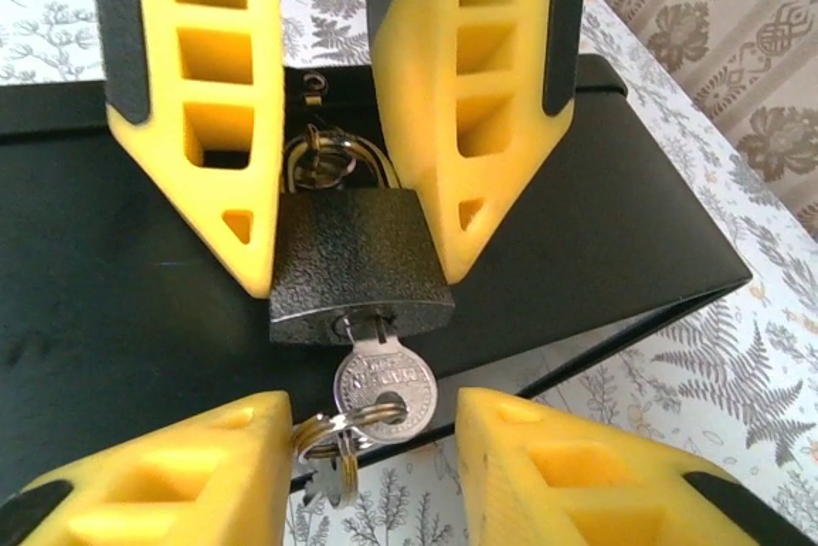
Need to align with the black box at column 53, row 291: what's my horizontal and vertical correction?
To face the black box at column 53, row 291 head-on, the hand should translate 5.9 centimetres left and 1.4 centimetres up.
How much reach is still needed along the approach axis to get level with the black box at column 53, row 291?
Only counting the approach direction, the black box at column 53, row 291 is forward of the fingertip plane by 1.6 centimetres.
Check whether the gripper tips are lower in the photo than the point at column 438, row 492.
No.
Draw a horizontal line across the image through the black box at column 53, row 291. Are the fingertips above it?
No.
